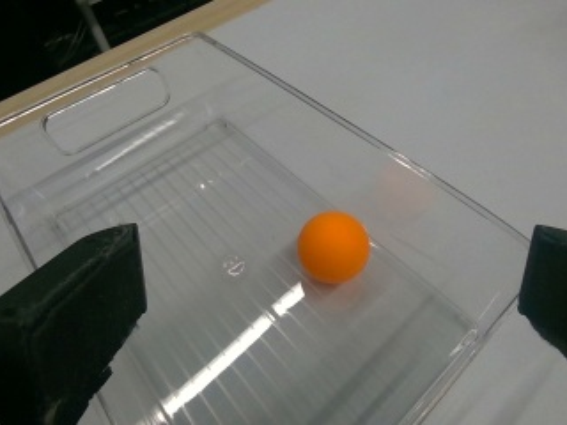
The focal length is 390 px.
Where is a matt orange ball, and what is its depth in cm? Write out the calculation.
Location: (332, 247)
Opposite edges: (333, 211), (333, 285)
Size in pixels = 285 − 211 = 74 px
Physical size ≈ 4.1 cm
Distance from the camera = focal length × physical size / size in pixels = 390 × 4.1 / 74 = 21.6 cm
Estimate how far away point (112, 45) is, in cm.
161.0
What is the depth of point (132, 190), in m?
0.292
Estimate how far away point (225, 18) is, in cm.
45.8
